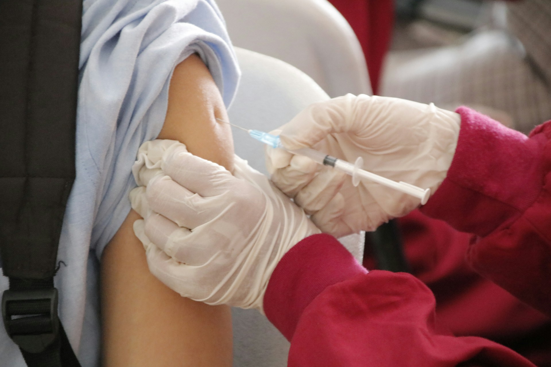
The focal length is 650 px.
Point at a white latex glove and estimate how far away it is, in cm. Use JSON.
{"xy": [380, 148], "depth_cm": 41.0}
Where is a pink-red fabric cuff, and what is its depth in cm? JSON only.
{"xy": [488, 176], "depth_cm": 39.1}
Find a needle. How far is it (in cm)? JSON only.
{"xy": [232, 125], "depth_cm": 38.1}
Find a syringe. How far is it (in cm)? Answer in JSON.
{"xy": [340, 165], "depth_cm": 36.6}
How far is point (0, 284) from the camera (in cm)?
32.9
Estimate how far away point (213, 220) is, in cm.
34.8
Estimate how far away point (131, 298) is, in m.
0.353
